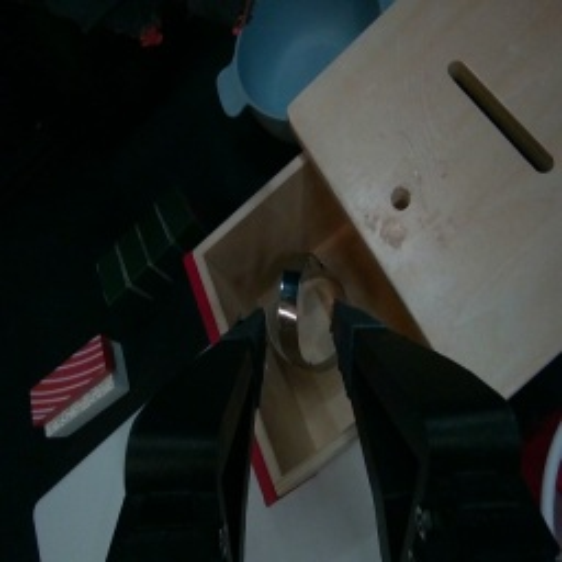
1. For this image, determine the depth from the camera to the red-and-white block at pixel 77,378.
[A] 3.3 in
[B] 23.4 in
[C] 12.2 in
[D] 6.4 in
[C]
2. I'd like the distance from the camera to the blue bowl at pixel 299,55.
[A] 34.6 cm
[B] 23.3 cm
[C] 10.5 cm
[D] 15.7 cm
[A]
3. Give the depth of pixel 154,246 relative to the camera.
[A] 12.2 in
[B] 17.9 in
[A]
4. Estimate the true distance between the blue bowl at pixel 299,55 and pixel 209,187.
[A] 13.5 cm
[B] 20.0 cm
[A]
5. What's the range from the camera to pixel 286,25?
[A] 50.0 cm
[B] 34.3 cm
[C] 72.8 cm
[B]
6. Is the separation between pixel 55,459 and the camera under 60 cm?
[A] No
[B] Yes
[B]
